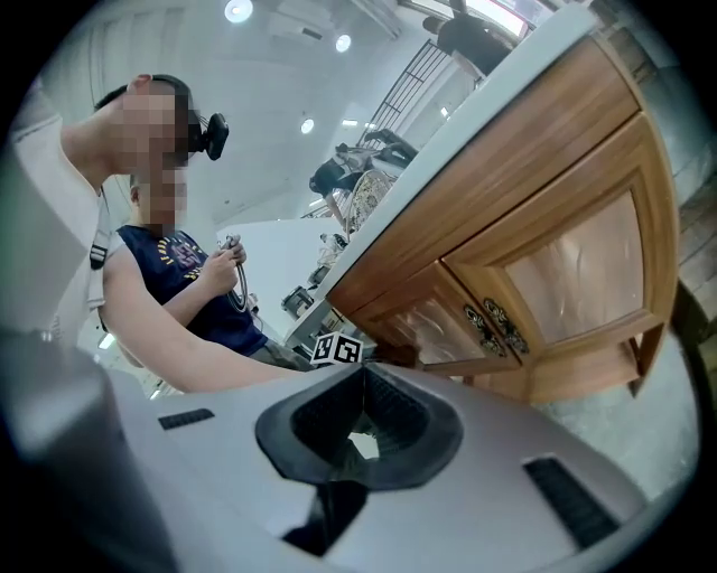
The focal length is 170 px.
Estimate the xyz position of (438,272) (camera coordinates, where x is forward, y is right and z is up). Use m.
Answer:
(0.209, 0.098, 0.015)

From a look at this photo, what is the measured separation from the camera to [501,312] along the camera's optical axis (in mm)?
193

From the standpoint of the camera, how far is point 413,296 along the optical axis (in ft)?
0.855

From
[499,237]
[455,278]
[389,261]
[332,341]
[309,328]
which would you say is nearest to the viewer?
[499,237]

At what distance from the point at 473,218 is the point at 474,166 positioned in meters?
0.051

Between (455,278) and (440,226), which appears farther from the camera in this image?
(455,278)

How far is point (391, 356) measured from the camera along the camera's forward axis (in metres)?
0.412

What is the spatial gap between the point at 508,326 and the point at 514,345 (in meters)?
0.051

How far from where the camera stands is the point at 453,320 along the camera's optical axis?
0.252 m

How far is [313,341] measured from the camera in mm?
990

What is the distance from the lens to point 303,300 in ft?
9.651

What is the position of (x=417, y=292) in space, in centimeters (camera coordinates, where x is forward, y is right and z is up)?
(25.2, 8.3, -1.4)

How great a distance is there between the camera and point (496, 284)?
175 mm

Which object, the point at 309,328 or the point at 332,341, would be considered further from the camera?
the point at 309,328

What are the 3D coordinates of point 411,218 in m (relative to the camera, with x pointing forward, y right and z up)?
(0.181, 0.055, 0.074)

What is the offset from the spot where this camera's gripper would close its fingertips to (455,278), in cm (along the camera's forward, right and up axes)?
(9.4, 12.5, 6.0)

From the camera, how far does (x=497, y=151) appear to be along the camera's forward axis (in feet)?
0.316

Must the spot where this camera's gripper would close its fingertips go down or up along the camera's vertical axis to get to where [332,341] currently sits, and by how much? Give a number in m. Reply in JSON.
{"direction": "down", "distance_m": 0.061}

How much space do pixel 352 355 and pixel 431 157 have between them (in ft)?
1.106

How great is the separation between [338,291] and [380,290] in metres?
0.106

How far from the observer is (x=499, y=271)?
0.538 feet

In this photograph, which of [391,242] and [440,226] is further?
[391,242]

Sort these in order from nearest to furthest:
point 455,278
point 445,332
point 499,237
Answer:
point 499,237 → point 455,278 → point 445,332

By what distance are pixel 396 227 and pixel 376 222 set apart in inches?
1.00

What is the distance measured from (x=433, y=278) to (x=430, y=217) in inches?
3.31

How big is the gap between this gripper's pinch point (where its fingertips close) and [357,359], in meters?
0.240

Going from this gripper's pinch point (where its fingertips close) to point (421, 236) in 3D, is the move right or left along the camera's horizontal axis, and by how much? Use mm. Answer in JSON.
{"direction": "right", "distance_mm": 76}
